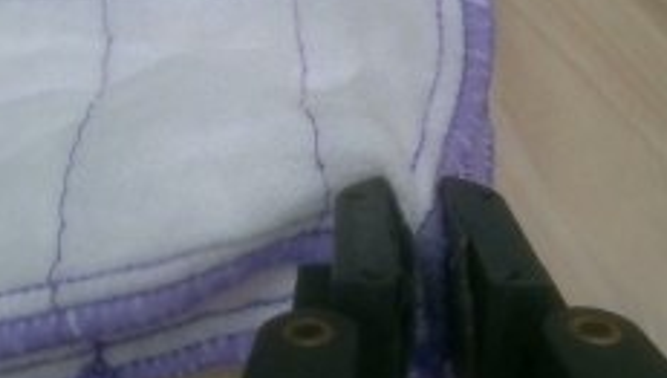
Query: Which one is less deep in the scene, the purple hem @ (466, 102) or the surface at (316, 330)?
Result: The surface at (316, 330).
Query: Depth comparison between the surface at (12, 62) and the surface at (599, 21): which is farther?
Result: The surface at (599, 21).
Query: In this image, is the cloth @ (76, 88) over 3 in away from the camera? True or false?
Result: True.
Query: Estimate the distance between the camera and the surface at (651, 73).
Result: 6.0 in.
